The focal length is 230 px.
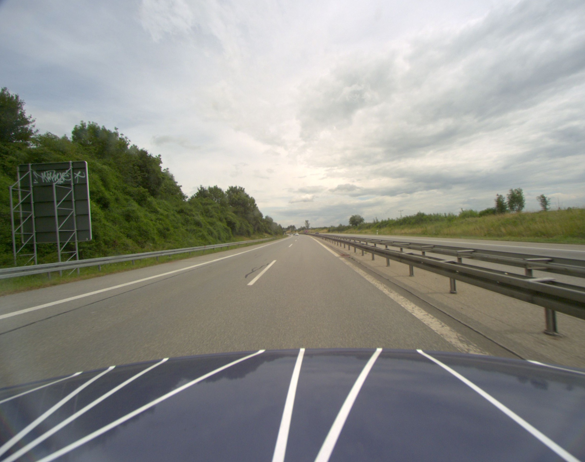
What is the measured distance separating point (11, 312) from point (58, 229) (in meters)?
7.32

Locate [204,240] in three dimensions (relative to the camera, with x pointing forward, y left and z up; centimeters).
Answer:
(2909, 1098, -122)

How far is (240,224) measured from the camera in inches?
1768

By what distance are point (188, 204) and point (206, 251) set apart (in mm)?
14251

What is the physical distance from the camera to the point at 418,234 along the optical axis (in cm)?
3270

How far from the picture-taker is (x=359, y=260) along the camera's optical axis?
11.8m

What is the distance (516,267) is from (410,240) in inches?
785

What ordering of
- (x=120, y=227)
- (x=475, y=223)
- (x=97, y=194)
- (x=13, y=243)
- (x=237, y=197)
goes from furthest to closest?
(x=237, y=197) > (x=475, y=223) > (x=120, y=227) > (x=97, y=194) > (x=13, y=243)

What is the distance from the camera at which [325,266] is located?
419 inches

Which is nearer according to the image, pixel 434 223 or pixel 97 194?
pixel 97 194

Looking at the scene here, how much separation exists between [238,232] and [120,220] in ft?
101

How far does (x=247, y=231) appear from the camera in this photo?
181ft

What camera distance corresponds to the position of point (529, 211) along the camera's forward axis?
2457 cm

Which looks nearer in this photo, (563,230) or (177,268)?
(177,268)

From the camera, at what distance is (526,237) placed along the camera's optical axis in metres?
16.6

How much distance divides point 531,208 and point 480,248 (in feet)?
60.4

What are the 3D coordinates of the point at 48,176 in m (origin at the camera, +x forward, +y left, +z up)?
(11.52, 11.66, 2.62)

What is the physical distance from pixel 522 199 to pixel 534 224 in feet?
29.7

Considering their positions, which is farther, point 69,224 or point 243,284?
point 69,224

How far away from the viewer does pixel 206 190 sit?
142 feet

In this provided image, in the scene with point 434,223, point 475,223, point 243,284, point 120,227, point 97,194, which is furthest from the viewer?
point 434,223

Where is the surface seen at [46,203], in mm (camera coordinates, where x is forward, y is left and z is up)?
(11484, 11745, 1289)

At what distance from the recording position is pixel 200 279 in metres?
8.67
